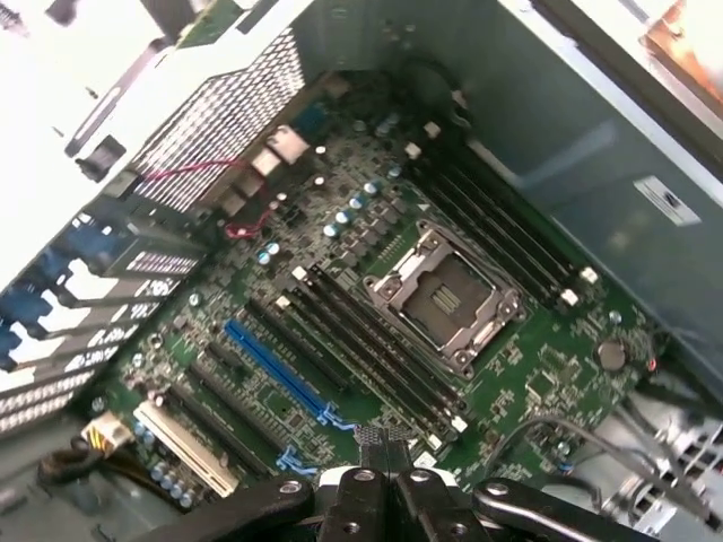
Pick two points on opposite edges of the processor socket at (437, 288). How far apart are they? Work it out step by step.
Real size ≈ 8.6 cm
Endpoints: (400, 258), (494, 336)
Apparent size = √((494 - 400)² + (336 - 258)²) = 122 px
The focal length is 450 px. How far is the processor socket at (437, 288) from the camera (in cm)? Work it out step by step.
Distance from the camera = focal length · real size / apparent size = 450 · 8.6 / 122 = 31.7 cm
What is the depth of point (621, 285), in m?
0.315
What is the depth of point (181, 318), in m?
0.314
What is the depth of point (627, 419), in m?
0.333
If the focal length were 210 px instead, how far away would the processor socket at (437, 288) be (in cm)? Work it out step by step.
Distance from the camera = focal length · real size / apparent size = 210 · 8.6 / 122 = 14.8 cm
